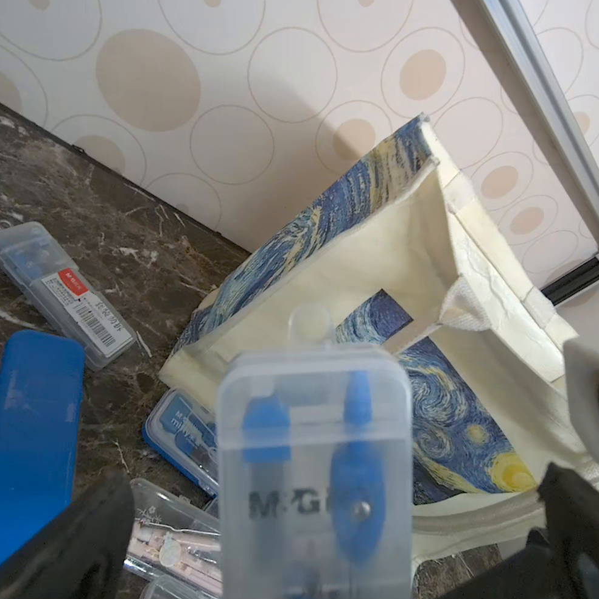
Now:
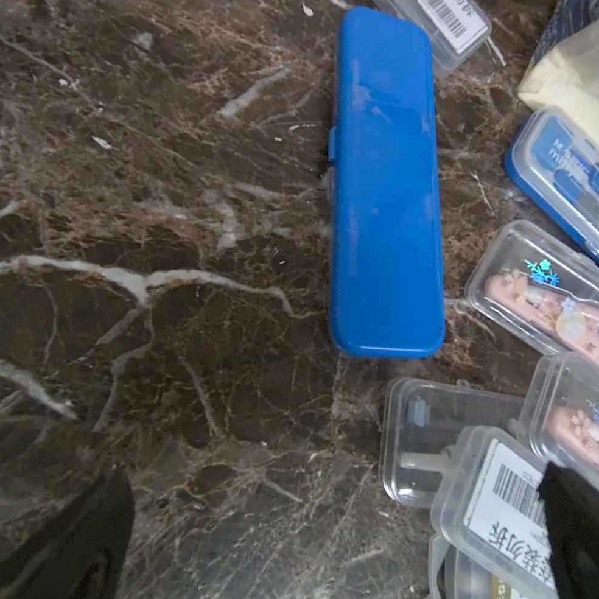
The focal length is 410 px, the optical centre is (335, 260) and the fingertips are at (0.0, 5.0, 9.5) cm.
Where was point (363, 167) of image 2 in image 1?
[5, 455]
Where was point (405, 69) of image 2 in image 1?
[58, 374]
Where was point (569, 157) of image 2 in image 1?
[186, 422]
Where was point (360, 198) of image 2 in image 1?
out of view
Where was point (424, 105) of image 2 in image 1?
[72, 399]
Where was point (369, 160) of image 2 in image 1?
[12, 448]
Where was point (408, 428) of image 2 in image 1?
out of view
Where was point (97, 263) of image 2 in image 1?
out of view
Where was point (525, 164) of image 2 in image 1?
[153, 431]
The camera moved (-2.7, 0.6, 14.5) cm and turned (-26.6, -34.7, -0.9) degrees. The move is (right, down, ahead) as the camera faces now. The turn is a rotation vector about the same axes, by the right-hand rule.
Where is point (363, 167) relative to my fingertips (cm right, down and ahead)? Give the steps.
In image 1: (5, 455)
Lens distortion: small, but non-square pixels can throw off triangulation
Depth by eye ≈ 18.4 cm
Right of the camera ≈ 1.3 cm
Down from the camera ≈ -3.9 cm
From the fingertips = (right, down, depth) − fingertips = (1.3, -3.9, 18.4) − (0.0, 5.0, 9.5) = (1.3, -8.9, 8.9) cm
Between the fingers? no
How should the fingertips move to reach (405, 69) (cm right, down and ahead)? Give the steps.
In image 1: (58, 374)
Lens distortion: small, but non-square pixels can throw off triangulation
Depth by eye ≈ 20.4 cm
Right of the camera ≈ 3.5 cm
Down from the camera ≈ -8.9 cm
From the fingertips = (right, down, depth) − fingertips = (3.5, -8.9, 20.4) − (0.0, 5.0, 9.5) = (3.5, -13.9, 10.9) cm
Between the fingers? no
